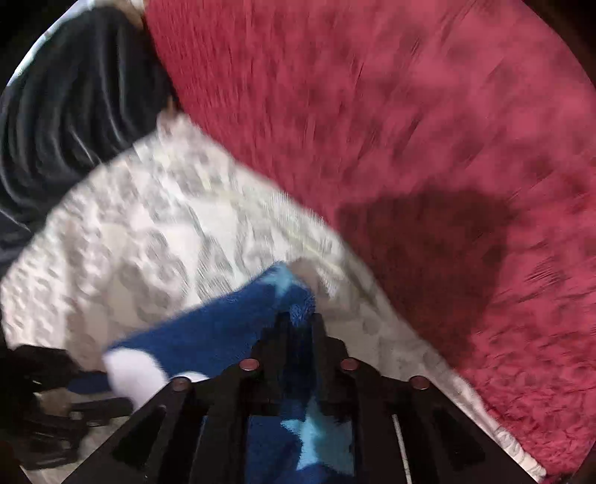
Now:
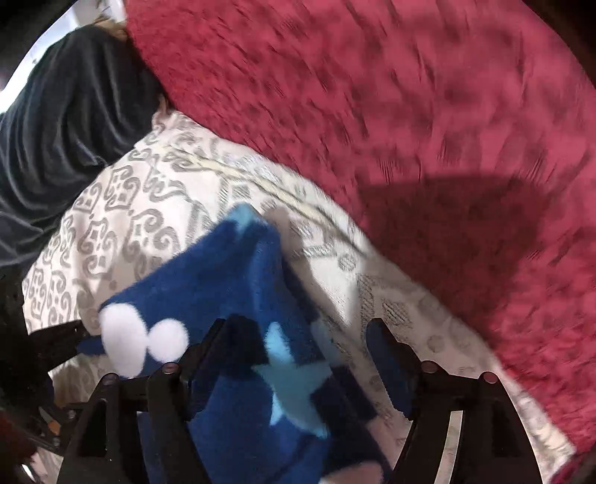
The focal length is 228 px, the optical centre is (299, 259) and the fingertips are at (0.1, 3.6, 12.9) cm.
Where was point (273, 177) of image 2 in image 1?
[297, 220]
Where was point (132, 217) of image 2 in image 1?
[129, 233]
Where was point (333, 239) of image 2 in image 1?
[359, 302]
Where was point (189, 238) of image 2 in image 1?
[200, 275]
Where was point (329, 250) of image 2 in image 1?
[355, 313]
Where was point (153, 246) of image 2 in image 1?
[156, 276]
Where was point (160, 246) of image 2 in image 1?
[164, 278]
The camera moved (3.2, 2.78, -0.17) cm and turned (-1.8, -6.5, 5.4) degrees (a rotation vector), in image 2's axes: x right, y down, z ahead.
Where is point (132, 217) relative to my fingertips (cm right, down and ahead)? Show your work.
Same point in image 1: (129, 233)
Lens distortion: too large to triangulate
Depth by eye ≈ 17.9 cm
Right of the camera ≈ -16.5 cm
Down from the camera ≈ -4.2 cm
Offset = (right, down, depth) - fingertips = (-16.5, -4.2, 17.9) - (0.1, 3.6, 12.9) = (-16.6, -7.8, 5.0) cm
Would the fingertips close on that exact spot? no
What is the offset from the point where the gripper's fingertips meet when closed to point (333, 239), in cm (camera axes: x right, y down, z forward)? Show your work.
Same point in image 1: (359, 302)
Lens distortion: small
Corrected for the turn = (359, 302) rotated by (1.8, 6.5, -5.4) degrees = (391, 289)
Parallax in x = 391 - 333 = 58 px
Pixels from centre = 391 - 299 = 92 px
Depth = (focal length × move right - pixels from centre × move ahead) / parallax = (228 × 3.2 - 92 × (-0.17)) / 58 = (729.6 - (-15.64)) / 58 = 745.24 / 58 = 12.8 cm
Right of the camera = (x - centre x) × depth / focal length = (333 - 299) × 12.8 / 228 = 1.9 cm
Down from the camera = (y - centre y) × depth / focal length = (239 - 259) × 12.8 / 228 = -1.1 cm
Offset = (right, down, depth) - fingertips = (1.9, -1.1, 12.8) - (0.1, 3.6, 12.9) = (1.8, -4.7, -0.1) cm
Would the fingertips close on that exact spot? no
